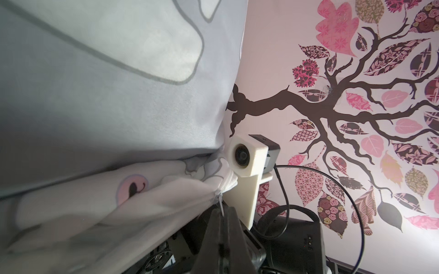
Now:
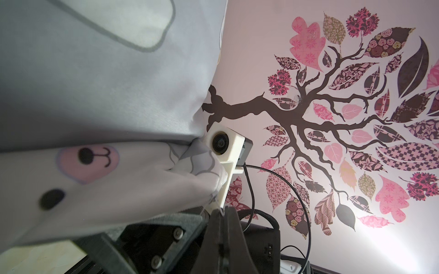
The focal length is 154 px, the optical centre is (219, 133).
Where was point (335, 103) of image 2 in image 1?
[372, 90]
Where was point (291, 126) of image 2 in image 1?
[321, 119]
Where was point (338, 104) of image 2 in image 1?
[377, 91]
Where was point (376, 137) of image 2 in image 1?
[427, 126]
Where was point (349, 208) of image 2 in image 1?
[394, 206]
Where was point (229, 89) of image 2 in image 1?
[251, 86]
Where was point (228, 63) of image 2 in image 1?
[249, 59]
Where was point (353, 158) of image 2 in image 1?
[398, 151]
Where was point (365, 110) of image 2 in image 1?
[412, 95]
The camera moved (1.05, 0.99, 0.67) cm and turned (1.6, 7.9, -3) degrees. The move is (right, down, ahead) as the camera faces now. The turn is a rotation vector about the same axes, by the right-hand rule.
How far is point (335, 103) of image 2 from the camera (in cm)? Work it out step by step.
Match in image 1: (372, 90)
Lens distortion: small
Without the rotation = (372, 90) rotated by (-1.6, -7.9, 3) degrees = (336, 106)
Parallax in y = 106 - 103 = 3 px, too small to triangulate
Depth by eye: about 49.3 cm
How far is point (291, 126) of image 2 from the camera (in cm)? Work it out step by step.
Match in image 1: (321, 119)
Lens distortion: small
Without the rotation = (321, 119) rotated by (-1.6, -7.9, 3) degrees = (293, 129)
Parallax in y = 129 - 126 = 3 px, too small to triangulate
Depth by eye: about 53.8 cm
